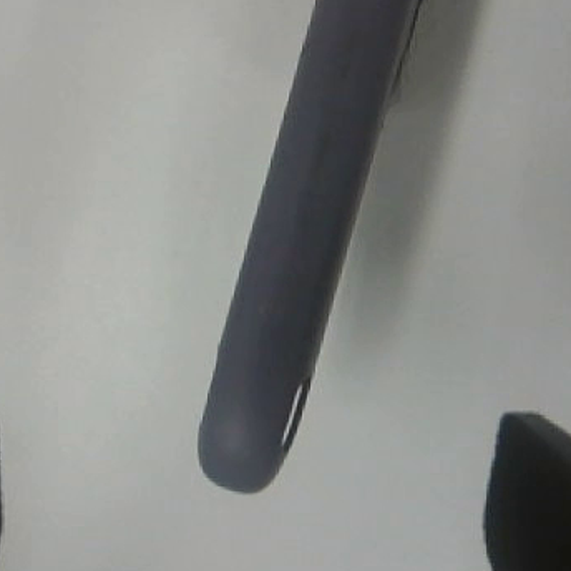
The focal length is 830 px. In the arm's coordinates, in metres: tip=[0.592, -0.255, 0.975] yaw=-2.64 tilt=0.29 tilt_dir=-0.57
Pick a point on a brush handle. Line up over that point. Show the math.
Brush handle: pixel (321, 206)
Going straight down, the gripper lands at: (291, 329)
Offset right in the image ≈ 0.008 m
Offset up in the image ≈ 0.033 m
Image right, in the arm's axes = (cos(yaw), sin(yaw)) = (cos(-2.64), sin(-2.64)) = (-0.877, -0.481)
Image up, in the arm's axes = (-sin(yaw), cos(yaw)) = (0.481, -0.877)
Move = offset right × image right + offset up × image up = 0.008 × (-0.877, -0.481) + 0.033 × (0.481, -0.877) = (0.009, -0.033) m
New position = tip + move = (0.592, -0.255) + (0.009, -0.033) = (0.601, -0.288) m
Length of the move = √(0.009² + (-0.033)²) = 0.034 m
Lined up already (within 0.02 m)? 0.034 ≥ 0.02, so no
